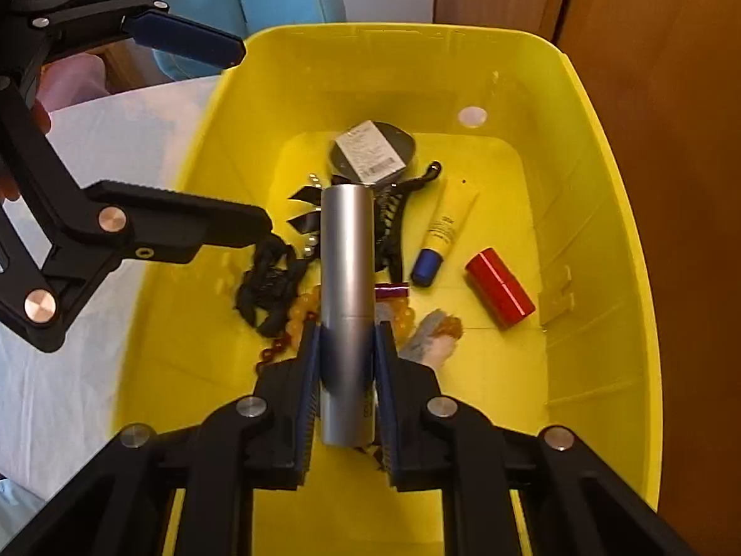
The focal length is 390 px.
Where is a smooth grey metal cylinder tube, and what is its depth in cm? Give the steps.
Position in the image: (347, 205)
Edges: (321, 315), (374, 316)
Apparent size = √((374 − 321)² + (316 − 315)²) = 53 px
Real size ≈ 1.6 cm
Depth = focal length × real size / apparent size = 390 × 1.6 / 53 = 11.8 cm
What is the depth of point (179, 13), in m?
0.663
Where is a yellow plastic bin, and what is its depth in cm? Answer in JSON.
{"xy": [347, 548], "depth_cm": 18.9}
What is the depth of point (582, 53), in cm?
30.6
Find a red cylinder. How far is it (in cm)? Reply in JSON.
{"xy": [490, 278], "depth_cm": 24.4}
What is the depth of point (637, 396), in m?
0.123
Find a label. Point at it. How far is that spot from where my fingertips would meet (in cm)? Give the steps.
Where the fingertips would meet: at (354, 342), depth ≈ 12.9 cm
Label: at (372, 157), depth ≈ 30.0 cm
Forward = object depth − fingertip depth = 30.0 − 12.9 = 17.1 cm
Right of the fingertips ≈ 1.6 cm
Down from the fingertips ≈ -9.9 cm
Straight-line distance = √(forward² + right² + down²) = √(17.1² + 1.6² + (-9.9)²) = 19.8 cm
